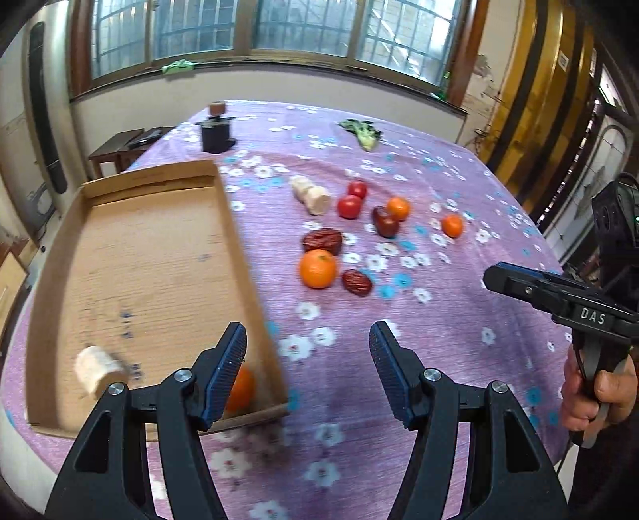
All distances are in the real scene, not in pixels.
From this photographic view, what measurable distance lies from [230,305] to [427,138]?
77.0 cm

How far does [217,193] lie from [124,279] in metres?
0.161

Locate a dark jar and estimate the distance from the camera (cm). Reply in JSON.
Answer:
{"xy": [215, 134], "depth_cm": 36.0}

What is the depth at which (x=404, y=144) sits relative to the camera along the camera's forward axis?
1.835ft

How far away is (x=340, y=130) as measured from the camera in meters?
0.539

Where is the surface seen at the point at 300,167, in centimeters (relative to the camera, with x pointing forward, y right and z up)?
(36.9, -1.0, 14.9)

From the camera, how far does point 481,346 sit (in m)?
0.204

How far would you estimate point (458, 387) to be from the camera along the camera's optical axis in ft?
0.210

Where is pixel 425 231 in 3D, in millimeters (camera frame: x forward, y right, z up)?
(315, 165, 44)

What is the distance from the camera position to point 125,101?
1.004m

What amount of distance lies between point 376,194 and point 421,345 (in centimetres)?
23.1

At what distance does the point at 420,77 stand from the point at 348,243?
1.613 m

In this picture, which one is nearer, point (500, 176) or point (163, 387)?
point (163, 387)

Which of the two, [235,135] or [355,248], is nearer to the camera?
[355,248]

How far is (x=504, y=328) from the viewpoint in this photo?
0.727ft

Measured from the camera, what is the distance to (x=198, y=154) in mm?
367

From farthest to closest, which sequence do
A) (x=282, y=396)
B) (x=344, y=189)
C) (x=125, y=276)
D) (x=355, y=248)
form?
(x=344, y=189) > (x=355, y=248) > (x=125, y=276) > (x=282, y=396)

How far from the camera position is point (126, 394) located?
0.191ft
